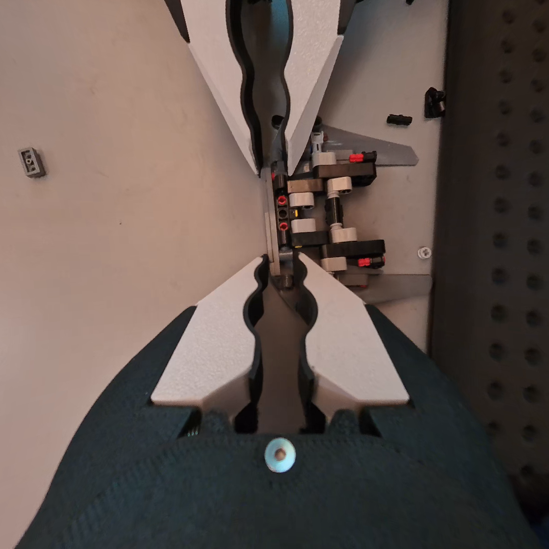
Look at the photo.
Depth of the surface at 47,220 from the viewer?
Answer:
approximately 15.3 centimetres
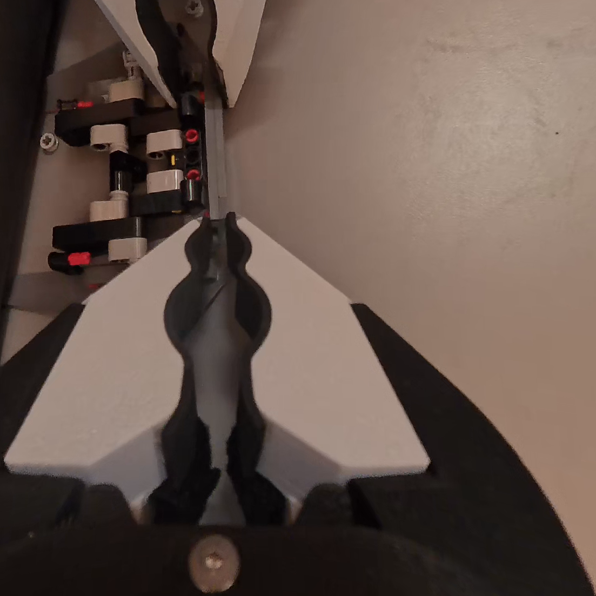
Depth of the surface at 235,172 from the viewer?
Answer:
approximately 16.6 centimetres
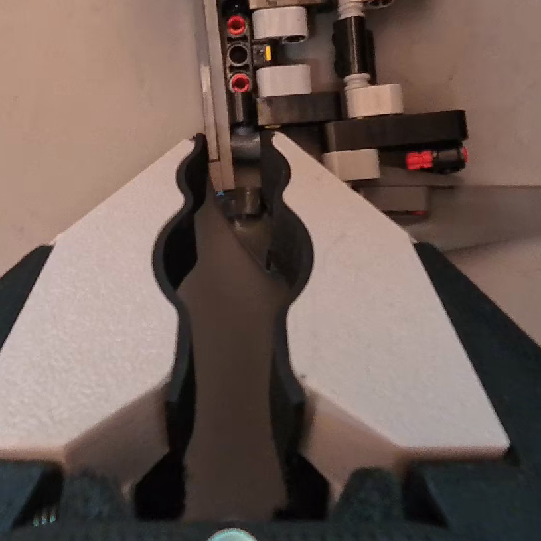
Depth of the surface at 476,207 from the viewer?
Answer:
approximately 16.1 centimetres
